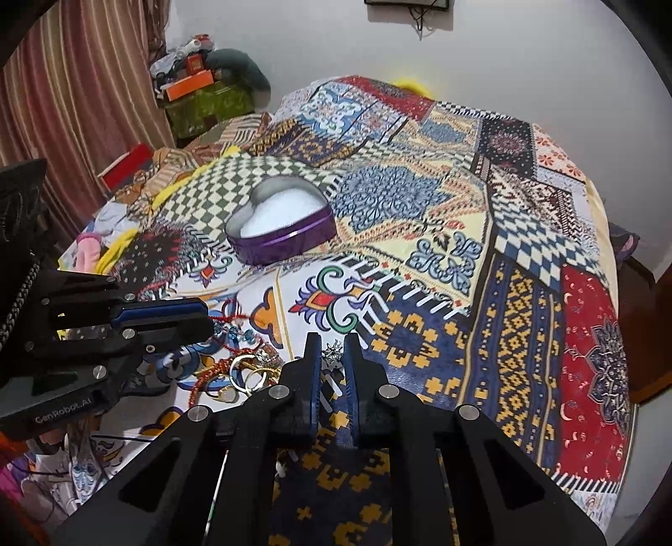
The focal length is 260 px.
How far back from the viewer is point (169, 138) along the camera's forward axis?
1.379 m

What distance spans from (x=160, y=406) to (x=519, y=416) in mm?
204

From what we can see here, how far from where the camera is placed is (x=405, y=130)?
48.1cm

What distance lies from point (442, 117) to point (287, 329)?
2.182 ft

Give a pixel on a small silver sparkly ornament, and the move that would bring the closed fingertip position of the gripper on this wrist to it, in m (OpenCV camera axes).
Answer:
(334,355), offset (0.003, 0.006, 0.007)

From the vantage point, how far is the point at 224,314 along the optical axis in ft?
0.529

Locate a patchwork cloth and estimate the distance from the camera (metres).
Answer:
(483, 261), 0.178 metres

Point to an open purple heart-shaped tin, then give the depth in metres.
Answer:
(286, 246), 0.224 metres

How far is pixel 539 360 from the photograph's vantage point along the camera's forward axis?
0.133 metres

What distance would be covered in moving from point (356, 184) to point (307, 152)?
0.193 metres

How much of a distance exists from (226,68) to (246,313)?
5.398 feet

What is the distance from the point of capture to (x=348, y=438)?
0.105m

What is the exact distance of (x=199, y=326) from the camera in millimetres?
127

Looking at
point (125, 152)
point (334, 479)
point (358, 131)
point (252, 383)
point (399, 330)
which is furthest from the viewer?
point (125, 152)

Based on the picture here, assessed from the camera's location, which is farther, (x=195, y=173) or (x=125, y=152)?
(x=125, y=152)

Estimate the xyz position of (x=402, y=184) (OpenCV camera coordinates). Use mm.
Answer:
(85, -104, 269)

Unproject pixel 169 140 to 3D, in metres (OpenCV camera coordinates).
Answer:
(-1.101, -0.958, 1.385)

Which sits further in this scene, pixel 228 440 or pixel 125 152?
pixel 125 152

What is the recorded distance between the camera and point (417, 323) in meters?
0.153

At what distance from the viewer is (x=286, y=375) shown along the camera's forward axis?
0.299 ft
